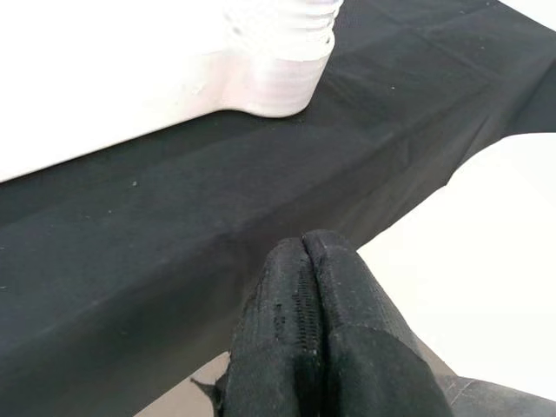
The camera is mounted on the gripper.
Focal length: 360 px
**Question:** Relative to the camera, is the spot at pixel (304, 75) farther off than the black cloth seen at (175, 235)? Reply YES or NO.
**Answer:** YES

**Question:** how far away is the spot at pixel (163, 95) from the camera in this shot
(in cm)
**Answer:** approx. 18.3 cm

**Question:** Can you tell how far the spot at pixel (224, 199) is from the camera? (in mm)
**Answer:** approx. 186 mm

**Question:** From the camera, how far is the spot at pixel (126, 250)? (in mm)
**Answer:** approx. 159 mm

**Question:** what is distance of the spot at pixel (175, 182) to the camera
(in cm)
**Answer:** approx. 18.3 cm

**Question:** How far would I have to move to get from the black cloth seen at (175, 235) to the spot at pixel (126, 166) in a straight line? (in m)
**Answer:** approx. 0.046 m

